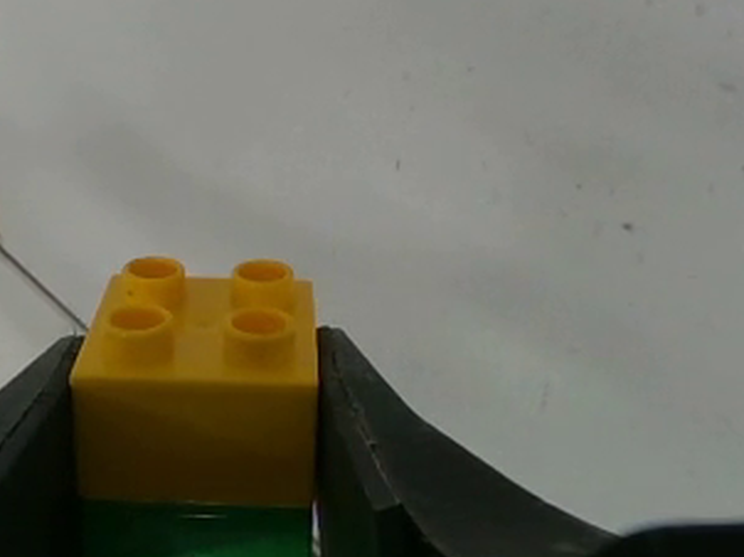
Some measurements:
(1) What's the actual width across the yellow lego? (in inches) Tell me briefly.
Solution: Around 1.2 inches across.
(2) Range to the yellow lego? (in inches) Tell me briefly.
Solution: It's about 4.8 inches away.
